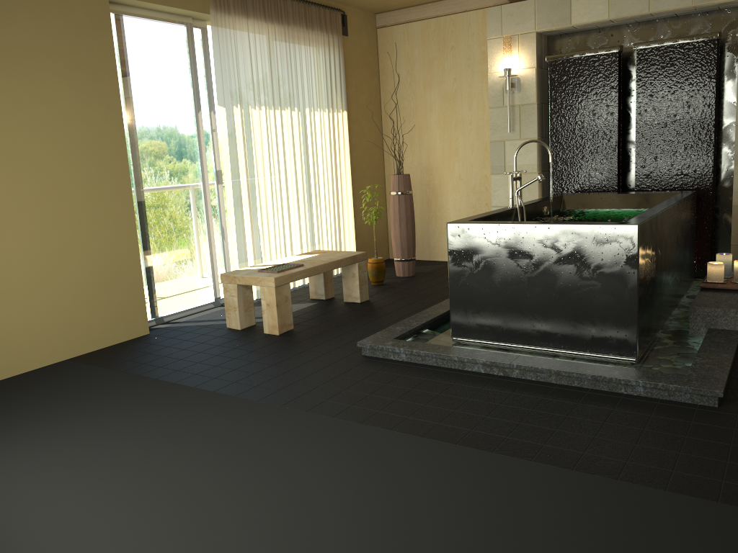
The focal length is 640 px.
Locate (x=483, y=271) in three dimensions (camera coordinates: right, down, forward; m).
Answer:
(0.66, 0.03, 3.69)

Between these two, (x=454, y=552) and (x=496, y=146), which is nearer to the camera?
(x=454, y=552)

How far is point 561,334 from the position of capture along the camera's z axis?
350cm

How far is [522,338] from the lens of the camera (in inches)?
143

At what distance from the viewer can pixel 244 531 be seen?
80.9 inches

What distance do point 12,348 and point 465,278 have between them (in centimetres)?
271

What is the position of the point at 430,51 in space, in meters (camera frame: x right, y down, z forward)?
(0.63, -2.21, 6.56)

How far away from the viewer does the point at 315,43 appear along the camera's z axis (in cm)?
596

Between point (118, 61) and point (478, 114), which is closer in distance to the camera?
point (118, 61)

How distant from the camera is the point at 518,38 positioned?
5.72 metres

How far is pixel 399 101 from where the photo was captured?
6.86 meters

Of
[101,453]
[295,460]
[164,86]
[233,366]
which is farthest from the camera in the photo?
[164,86]

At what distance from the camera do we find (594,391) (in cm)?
303

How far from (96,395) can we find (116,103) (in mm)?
2017

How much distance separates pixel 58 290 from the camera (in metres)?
4.01

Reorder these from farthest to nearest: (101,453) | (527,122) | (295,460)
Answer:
1. (527,122)
2. (101,453)
3. (295,460)

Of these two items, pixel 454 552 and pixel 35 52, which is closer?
pixel 454 552

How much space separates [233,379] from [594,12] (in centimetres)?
421

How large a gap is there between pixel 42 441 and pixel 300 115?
3.78m

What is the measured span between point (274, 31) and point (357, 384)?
3496 millimetres

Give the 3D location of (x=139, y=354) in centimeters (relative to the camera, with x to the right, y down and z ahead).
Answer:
(-147, 56, 409)

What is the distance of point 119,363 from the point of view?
394 cm

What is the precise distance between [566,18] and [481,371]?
3.56 metres
